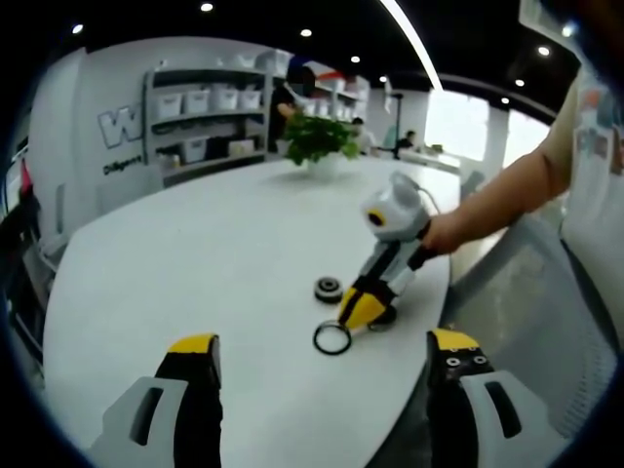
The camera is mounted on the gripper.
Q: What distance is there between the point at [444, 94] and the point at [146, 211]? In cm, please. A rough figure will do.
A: 586 centimetres.
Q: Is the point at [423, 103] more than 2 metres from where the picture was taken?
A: Yes.
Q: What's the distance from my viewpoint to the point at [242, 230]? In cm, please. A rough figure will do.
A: 47 centimetres.
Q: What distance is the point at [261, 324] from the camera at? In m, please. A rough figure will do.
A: 0.25 metres.
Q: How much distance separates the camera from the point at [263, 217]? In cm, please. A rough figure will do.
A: 53 centimetres.
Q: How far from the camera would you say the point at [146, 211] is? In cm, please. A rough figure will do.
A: 59 centimetres.
